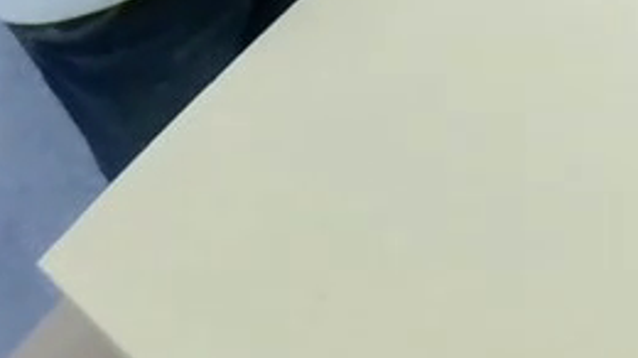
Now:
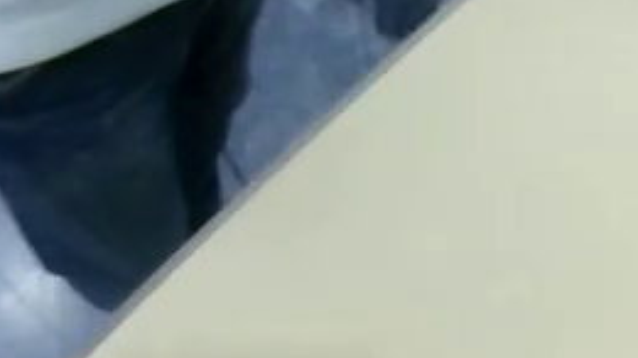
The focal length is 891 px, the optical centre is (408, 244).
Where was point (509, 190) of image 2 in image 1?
out of view
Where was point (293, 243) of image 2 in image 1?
[318, 44]
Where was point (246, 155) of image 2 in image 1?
hidden
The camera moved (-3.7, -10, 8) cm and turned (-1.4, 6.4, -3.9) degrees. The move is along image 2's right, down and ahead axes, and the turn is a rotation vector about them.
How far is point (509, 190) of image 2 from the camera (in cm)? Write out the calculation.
Same point in image 1: out of view, so can't triangulate
Estimated depth ≈ 30.7 cm
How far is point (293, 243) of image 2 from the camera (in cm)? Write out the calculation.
Same point in image 1: (318, 44)
Lens distortion: small
Without the rotation = (318, 44) rotated by (1.4, -6.4, 3.9) degrees = (230, 8)
Parallax in y = 8 - 243 = -235 px
Pixels from centre = 8 - 244 = -236 px
Depth = (focal length × move down - pixels from centre × move ahead) / parallax = (891 × (-10) - (-236) × 8) / (-235) = (-8910 - (-1888)) / (-235) = -7022 / (-235) = 29.9 cm
